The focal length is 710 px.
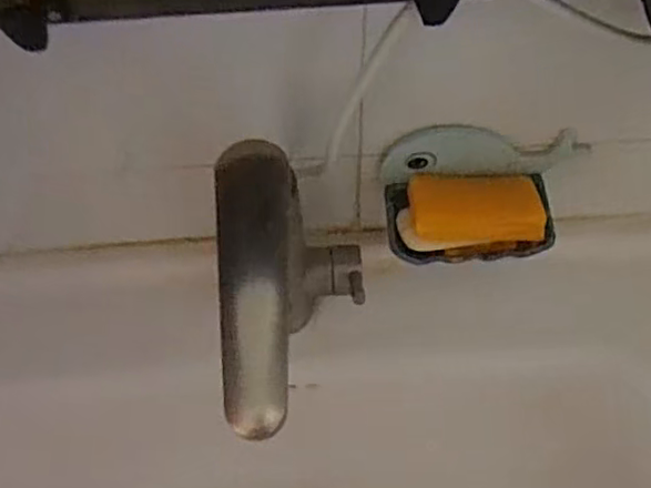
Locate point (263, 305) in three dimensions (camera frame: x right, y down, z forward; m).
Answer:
(-0.036, 0.036, 0.416)

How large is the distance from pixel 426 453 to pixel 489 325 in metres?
0.14

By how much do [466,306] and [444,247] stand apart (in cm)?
17.6

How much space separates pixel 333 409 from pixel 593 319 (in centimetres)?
26.3

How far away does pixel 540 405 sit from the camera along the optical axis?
0.68 metres

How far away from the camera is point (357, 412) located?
70.8cm

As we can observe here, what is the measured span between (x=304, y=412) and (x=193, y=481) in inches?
4.87

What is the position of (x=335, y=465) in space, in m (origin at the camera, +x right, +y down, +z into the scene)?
(0.010, 0.217, 0.700)

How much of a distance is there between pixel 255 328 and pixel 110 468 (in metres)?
0.33

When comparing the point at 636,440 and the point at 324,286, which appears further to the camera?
the point at 636,440

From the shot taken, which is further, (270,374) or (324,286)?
(324,286)

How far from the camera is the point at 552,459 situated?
662 millimetres

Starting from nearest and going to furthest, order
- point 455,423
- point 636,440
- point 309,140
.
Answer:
point 309,140 < point 636,440 < point 455,423

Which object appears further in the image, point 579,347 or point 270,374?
point 579,347

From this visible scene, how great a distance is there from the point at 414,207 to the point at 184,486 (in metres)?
0.35

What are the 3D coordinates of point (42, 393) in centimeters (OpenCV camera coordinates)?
(-25.4, 13.4, 64.1)

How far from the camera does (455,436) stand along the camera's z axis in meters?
0.69

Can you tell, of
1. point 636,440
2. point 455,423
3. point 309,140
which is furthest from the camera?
point 455,423

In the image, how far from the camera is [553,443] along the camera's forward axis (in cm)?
66.5

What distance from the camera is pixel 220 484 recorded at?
2.232 ft

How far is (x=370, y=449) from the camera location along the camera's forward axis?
70.2 cm

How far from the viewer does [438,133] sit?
0.55 metres

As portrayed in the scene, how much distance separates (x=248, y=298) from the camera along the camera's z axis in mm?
416
